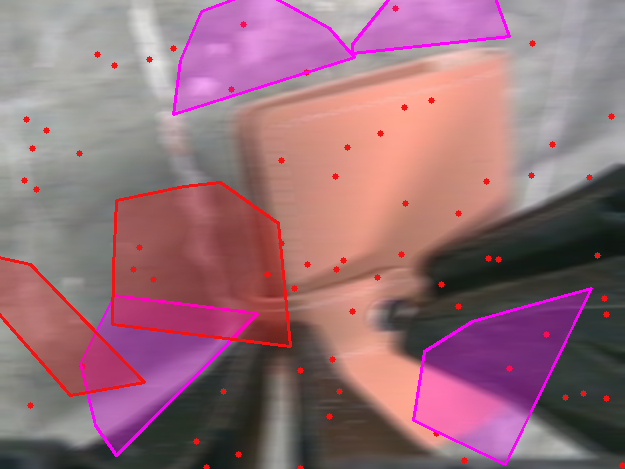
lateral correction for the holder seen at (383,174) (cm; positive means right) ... 1.6
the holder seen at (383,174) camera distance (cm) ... 15.0
